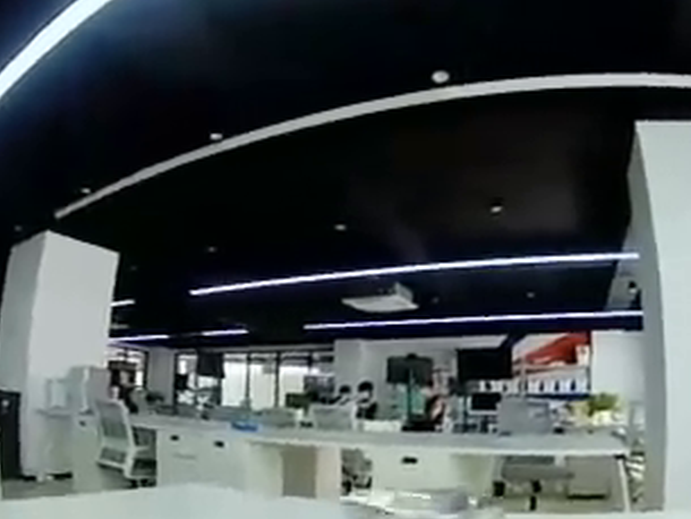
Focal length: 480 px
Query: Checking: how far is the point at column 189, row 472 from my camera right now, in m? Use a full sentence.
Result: The scene depth at the point at column 189, row 472 is 2.62 m.
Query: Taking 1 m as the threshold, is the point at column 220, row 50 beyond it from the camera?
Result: Yes.
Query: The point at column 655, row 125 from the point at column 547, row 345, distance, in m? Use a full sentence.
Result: The 3D distance between the point at column 655, row 125 and the point at column 547, row 345 comes to 2.29 m.
